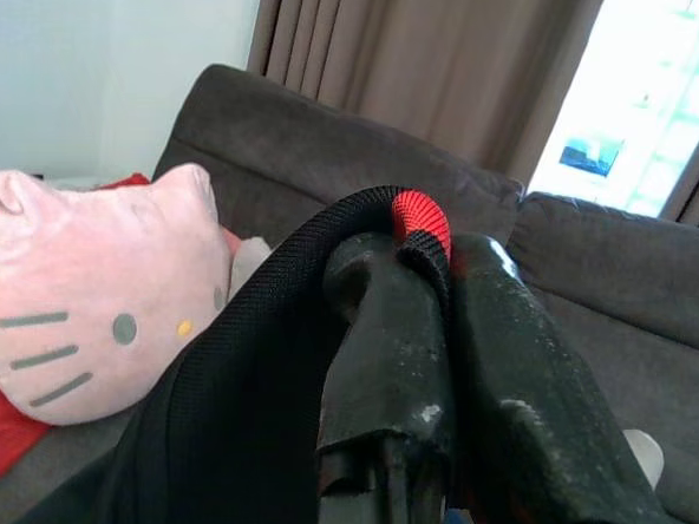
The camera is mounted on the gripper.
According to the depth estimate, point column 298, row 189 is 100.7 centimeters from the camera.
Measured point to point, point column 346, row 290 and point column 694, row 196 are 137.7 centimeters apart.
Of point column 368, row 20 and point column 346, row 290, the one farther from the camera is point column 368, row 20.
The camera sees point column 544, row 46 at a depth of 106.8 centimeters.
